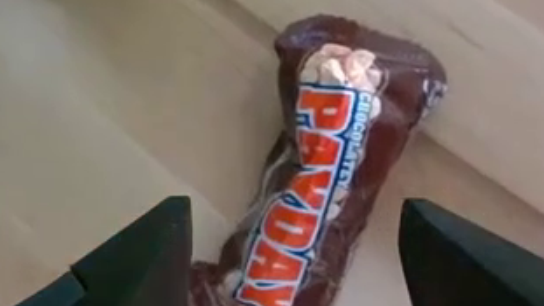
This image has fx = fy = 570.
How far do you reckon the spot at (200, 186) is from the dark brown Payday bar located at (303, 200)?
4.2 centimetres
Determine the distance from the spot at (492, 53) to the spot at (13, 0).
13.9 centimetres
distance camera the dark brown Payday bar located at (303, 200)
13.0 centimetres
